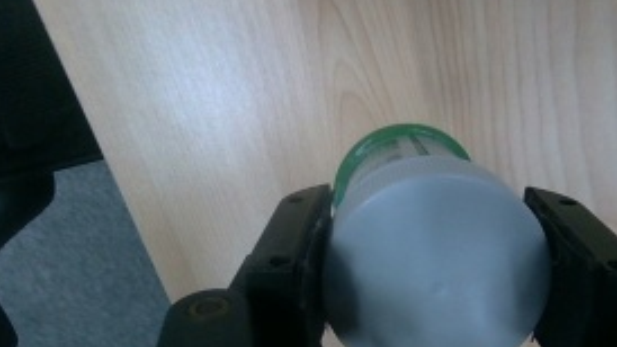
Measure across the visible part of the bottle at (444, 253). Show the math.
Actual size ≈ 3.6 cm
Edges: (327, 253), (548, 253)
Size in the image = 548 - 327 = 221 px
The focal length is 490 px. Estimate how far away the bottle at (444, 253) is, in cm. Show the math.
Depth = focal length * actual size / size in the image = 490 * 3.6 / 221 = 8.0 cm
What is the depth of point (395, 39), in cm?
23.0
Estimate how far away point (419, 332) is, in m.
0.08
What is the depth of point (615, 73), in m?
0.24
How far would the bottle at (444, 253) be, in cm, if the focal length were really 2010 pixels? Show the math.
Depth = focal length * actual size / size in the image = 2010 * 3.6 / 221 = 32.7 cm
